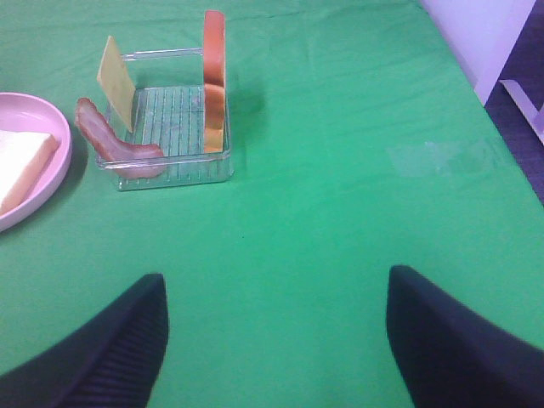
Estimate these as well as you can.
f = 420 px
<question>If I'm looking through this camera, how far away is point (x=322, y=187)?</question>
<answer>452 millimeters</answer>
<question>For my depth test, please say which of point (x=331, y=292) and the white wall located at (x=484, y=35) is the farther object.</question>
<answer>the white wall located at (x=484, y=35)</answer>
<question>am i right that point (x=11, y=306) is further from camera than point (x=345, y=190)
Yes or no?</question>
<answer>no</answer>
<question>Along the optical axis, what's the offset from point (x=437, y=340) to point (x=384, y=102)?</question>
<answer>446 millimeters</answer>
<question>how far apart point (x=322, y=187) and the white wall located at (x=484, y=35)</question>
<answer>341 millimeters</answer>
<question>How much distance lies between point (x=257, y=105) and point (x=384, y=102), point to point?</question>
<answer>159 millimeters</answer>
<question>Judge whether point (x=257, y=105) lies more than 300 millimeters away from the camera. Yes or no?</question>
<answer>yes</answer>
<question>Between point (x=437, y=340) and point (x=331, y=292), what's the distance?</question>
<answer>294 millimeters</answer>
